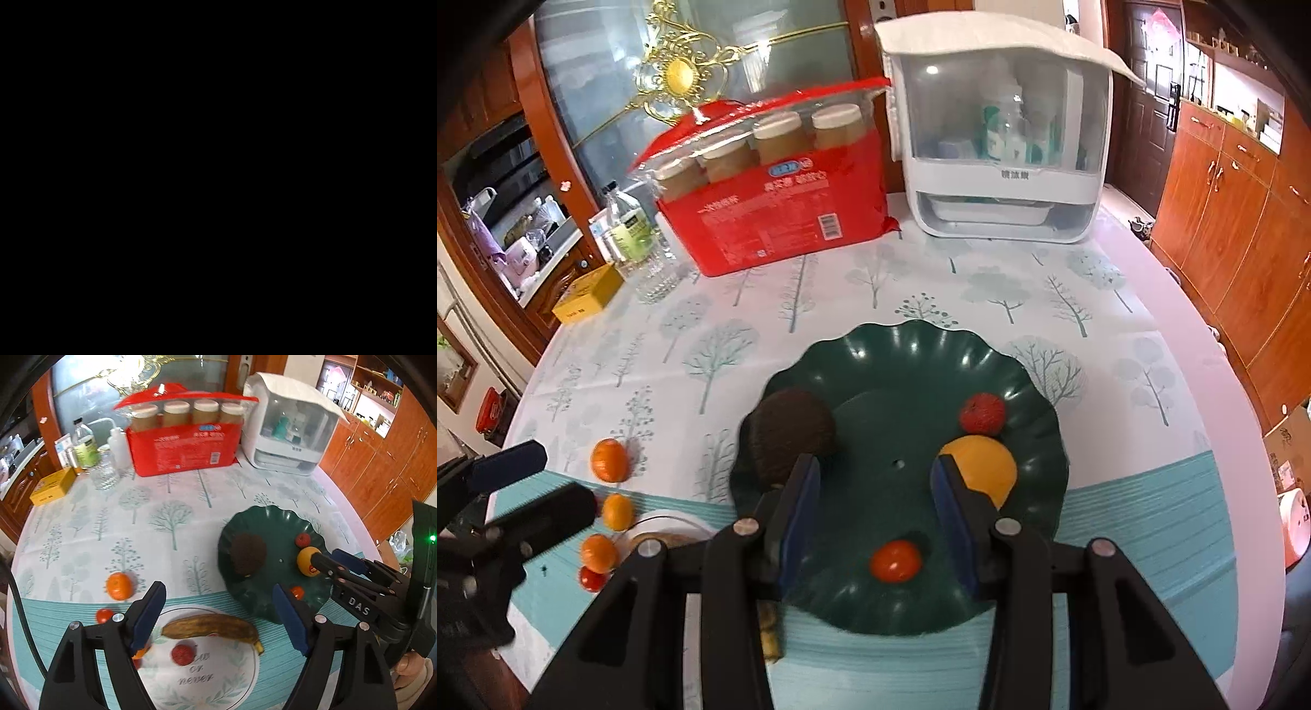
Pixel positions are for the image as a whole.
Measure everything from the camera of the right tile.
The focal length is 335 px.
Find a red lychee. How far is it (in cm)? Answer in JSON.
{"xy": [982, 414], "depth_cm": 22.3}
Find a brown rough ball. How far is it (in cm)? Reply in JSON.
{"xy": [792, 432], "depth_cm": 20.9}
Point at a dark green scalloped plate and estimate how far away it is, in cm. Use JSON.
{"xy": [901, 339], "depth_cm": 28.5}
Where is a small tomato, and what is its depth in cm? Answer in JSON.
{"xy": [896, 560], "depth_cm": 17.6}
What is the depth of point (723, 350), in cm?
34.3
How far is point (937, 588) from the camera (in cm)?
17.2
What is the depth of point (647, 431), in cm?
29.3
